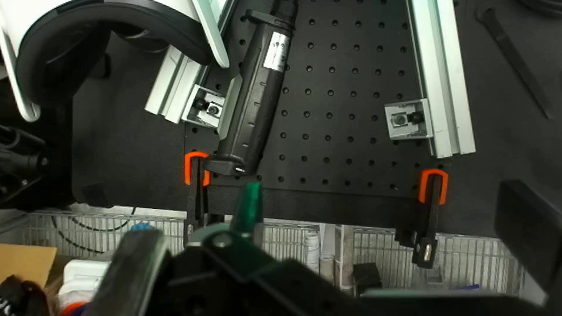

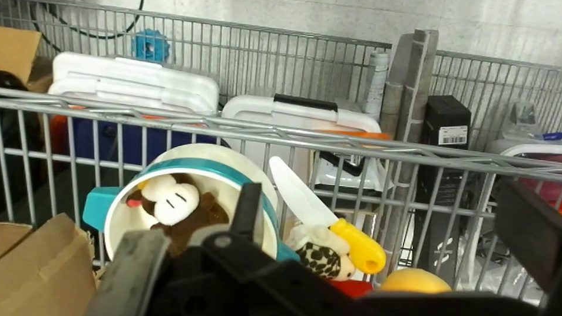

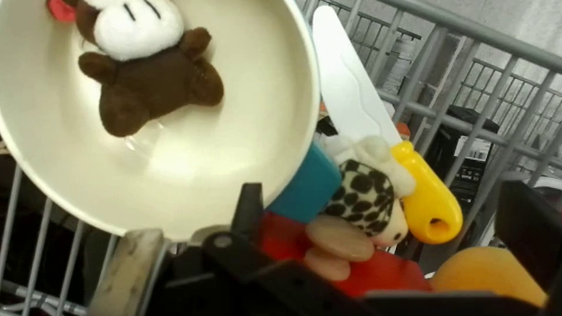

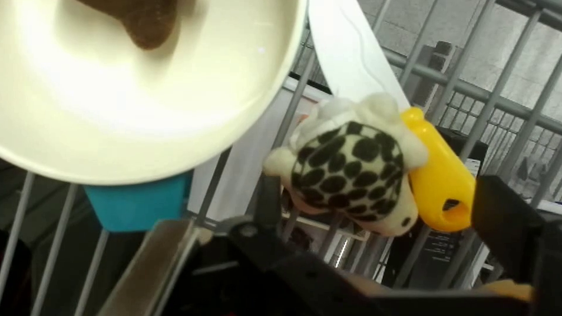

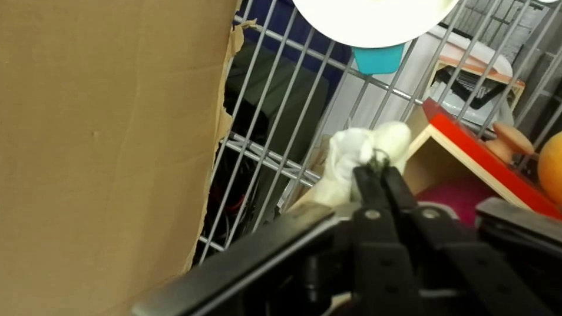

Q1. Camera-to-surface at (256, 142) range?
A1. 44.7 centimeters, roughly.

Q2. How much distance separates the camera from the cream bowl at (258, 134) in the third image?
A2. It's 21.2 centimeters away.

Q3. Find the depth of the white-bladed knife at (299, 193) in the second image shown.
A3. 35.7 centimeters from the camera.

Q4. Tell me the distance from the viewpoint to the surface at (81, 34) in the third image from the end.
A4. The camera is 18.8 centimeters from the surface at (81, 34) in the third image from the end.

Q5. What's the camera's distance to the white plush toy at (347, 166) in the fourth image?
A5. The camera is 16.4 centimeters from the white plush toy at (347, 166) in the fourth image.

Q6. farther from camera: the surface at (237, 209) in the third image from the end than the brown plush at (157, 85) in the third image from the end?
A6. No.

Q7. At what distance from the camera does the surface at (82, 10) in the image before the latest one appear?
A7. Depth: 17.5 centimeters.

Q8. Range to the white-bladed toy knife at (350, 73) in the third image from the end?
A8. Roughly 20.9 centimeters from the viewpoint.

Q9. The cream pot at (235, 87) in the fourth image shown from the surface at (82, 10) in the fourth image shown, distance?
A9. approx 6.7 centimeters

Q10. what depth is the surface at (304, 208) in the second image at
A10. That's 36.0 centimeters.

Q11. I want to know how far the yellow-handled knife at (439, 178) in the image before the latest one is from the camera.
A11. 17.8 centimeters from the camera.

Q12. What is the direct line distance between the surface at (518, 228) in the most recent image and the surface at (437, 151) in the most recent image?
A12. My estimate is 19.3 centimeters.

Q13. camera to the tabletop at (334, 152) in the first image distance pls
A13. The tabletop at (334, 152) in the first image sits about 48.6 centimeters away.

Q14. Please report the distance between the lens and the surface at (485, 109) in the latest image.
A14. 66.2 centimeters.

